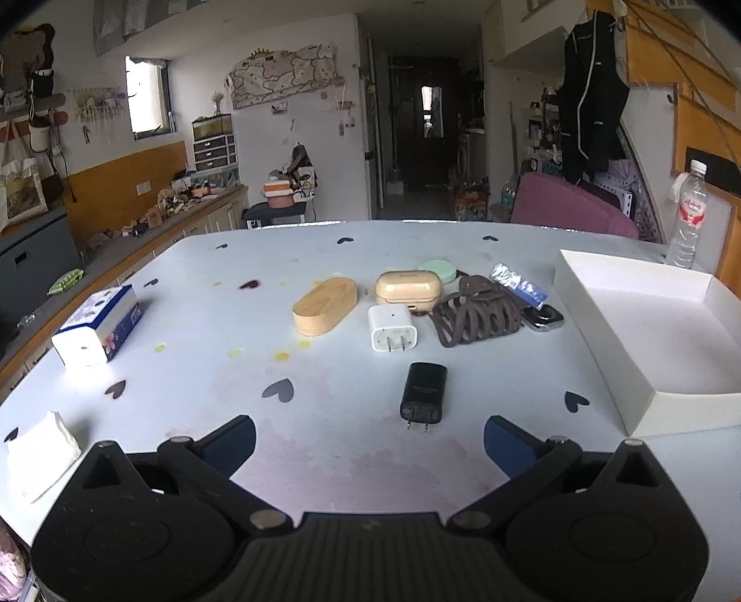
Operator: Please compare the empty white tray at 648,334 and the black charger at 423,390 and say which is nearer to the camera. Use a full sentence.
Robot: Between the empty white tray at 648,334 and the black charger at 423,390, the one more in the foreground is the black charger.
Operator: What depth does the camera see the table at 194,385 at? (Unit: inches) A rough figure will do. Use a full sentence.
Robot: The table at 194,385 sits 12 in from the camera.
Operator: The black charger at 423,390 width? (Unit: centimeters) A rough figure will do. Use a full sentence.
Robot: The width of the black charger at 423,390 is 3 cm.
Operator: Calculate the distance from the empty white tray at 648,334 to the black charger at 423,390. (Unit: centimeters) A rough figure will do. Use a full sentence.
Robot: The 3D distance between the empty white tray at 648,334 and the black charger at 423,390 comes to 30 cm.
